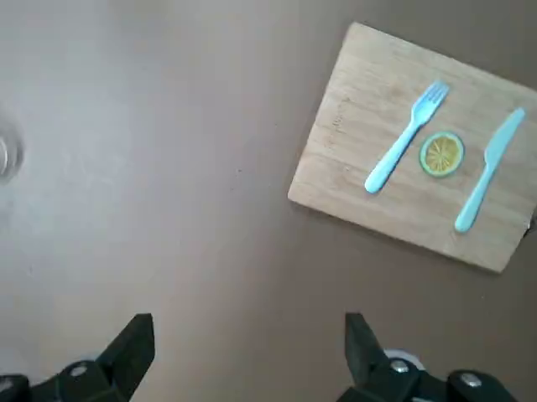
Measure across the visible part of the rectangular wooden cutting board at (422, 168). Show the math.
True span ≈ 24.3 cm
Opposite edges: (397, 238), (462, 63)
Span in pixels = √((462 - 397)² + (238 - 63)²) = 187 px
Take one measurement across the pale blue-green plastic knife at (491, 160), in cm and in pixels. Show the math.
True span ≈ 17.5 cm
Opposite edges: (457, 231), (516, 110)
Span in pixels = √((516 - 457)² + (231 - 110)²) = 135 px
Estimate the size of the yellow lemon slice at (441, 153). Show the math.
True span ≈ 6.0 cm
Opposite edges: (425, 170), (458, 137)
Span in pixels = √((458 - 425)² + (170 - 137)²) = 47 px
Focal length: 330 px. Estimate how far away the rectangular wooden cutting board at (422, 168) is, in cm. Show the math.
Depth = focal length × true span / span in pixels = 330 × 24.3 / 187 = 42.9 cm
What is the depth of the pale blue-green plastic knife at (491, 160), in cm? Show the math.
Depth = focal length × true span / span in pixels = 330 × 17.5 / 135 = 42.8 cm
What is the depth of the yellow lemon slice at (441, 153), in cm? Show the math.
Depth = focal length × true span / span in pixels = 330 × 6.0 / 47 = 42.1 cm
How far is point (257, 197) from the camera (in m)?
0.46
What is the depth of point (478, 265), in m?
0.47
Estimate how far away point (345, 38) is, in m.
0.41
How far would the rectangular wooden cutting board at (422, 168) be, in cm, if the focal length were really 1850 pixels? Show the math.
Depth = focal length × true span / span in pixels = 1850 × 24.3 / 187 = 240.4 cm
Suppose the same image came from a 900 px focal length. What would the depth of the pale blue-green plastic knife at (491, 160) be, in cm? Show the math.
Depth = focal length × true span / span in pixels = 900 × 17.5 / 135 = 116.7 cm
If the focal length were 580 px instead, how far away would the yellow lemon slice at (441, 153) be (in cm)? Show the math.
Depth = focal length × true span / span in pixels = 580 × 6.0 / 47 = 74.0 cm
